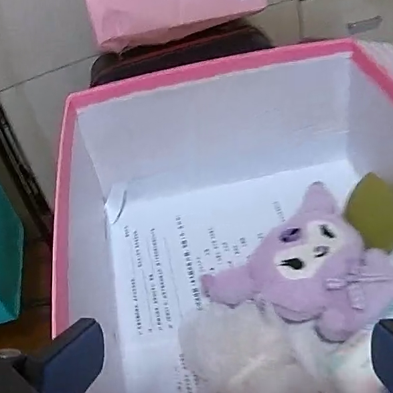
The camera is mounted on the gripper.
The pink box seen at x=227, y=145 lies at roughly 37.3 cm from the camera.
A string stretched from the pink box seen at x=227, y=145 to the purple plush seen at x=315, y=259 would measure 12.5 cm.
The z-distance from the camera to the purple plush seen at x=315, y=259 is 28.3 cm.
Of the point at x=116, y=296 and the point at x=6, y=10, the more distant from the viewpoint is the point at x=6, y=10.
